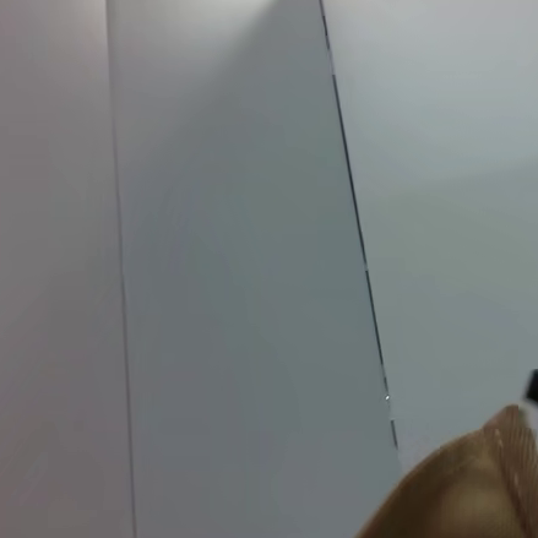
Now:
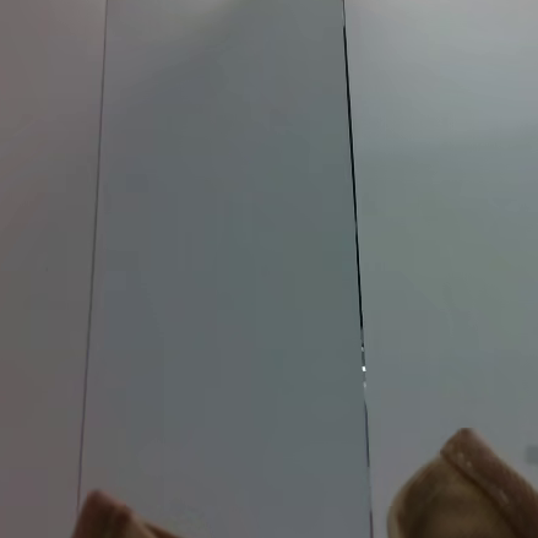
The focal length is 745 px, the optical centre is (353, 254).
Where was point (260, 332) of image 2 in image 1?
[290, 399]
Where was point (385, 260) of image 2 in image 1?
[403, 306]
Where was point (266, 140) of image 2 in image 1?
[276, 203]
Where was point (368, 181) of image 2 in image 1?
[377, 229]
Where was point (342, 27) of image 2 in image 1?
[336, 77]
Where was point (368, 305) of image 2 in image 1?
[390, 354]
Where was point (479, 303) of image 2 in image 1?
[503, 343]
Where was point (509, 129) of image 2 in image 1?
[513, 166]
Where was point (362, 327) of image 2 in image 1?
[387, 377]
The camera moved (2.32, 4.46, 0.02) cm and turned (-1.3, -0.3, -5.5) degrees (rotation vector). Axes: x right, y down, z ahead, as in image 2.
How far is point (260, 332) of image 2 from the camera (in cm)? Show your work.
Same point in image 1: (290, 399)
Lens distortion: small
Corrected for the turn = (290, 399) rotated by (1.3, 0.3, 5.5) degrees = (281, 375)
Shift in y = 375 − 332 = 43 px
Pixels from centre = 375 − 254 = 121 px
Depth = (focal length × move down − pixels from centre × move ahead) ÷ shift = (745 × 4.46 − 121 × 0.02) ÷ 43 = (3322.7 − 2.42) ÷ 43 = 3320.28 ÷ 43 = 77.2 cm
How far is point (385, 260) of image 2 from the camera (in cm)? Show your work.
Same point in image 1: (403, 306)
Lens distortion: small
Corrected for the turn = (403, 306) rotated by (1.3, 0.3, 5.5) degrees = (402, 294)
Shift in y = 294 − 260 = 34 px
Pixels from centre = 294 − 254 = 40 px
Depth = (focal length × move down − pixels from centre × move ahead) ÷ shift = (745 × 4.46 − 40 × 0.02) ÷ 34 = (3322.7 − 0.8) ÷ 34 = 3321.9 ÷ 34 = 97.7 cm
